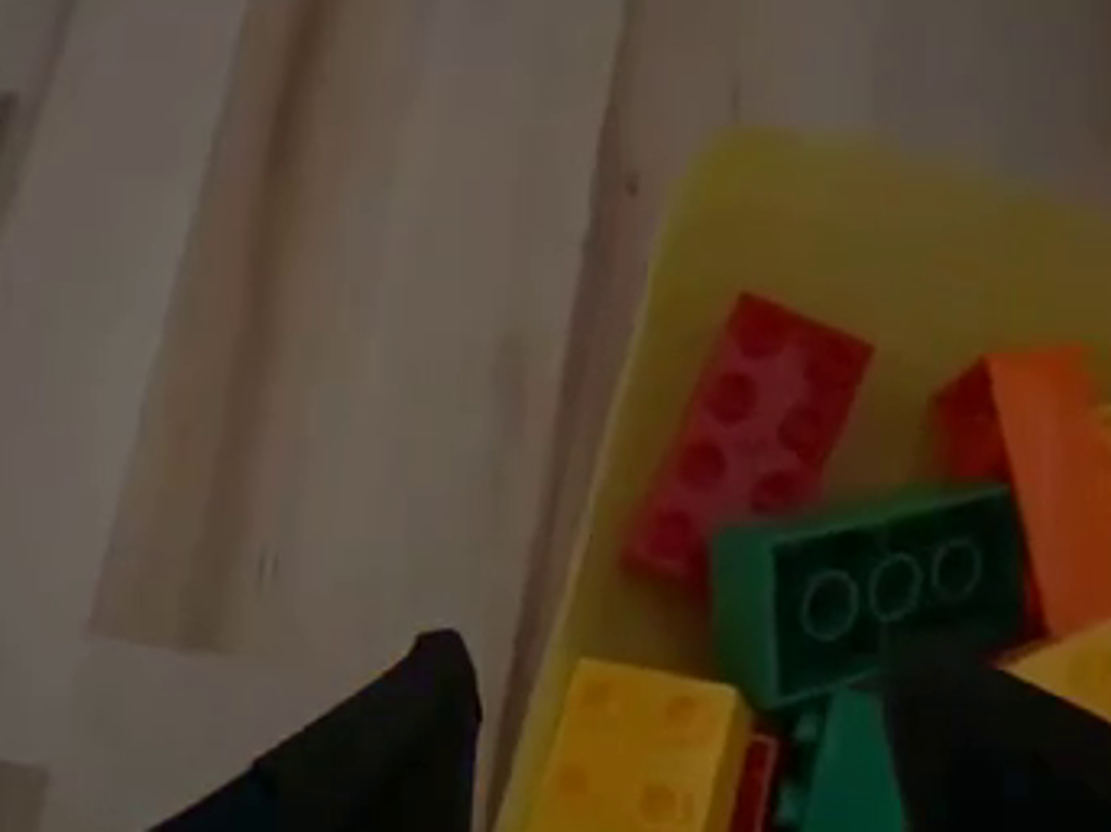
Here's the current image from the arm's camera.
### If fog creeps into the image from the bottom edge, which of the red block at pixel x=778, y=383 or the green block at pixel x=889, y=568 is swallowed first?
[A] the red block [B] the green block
B

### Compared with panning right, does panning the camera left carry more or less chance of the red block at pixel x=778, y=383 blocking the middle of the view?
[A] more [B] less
B

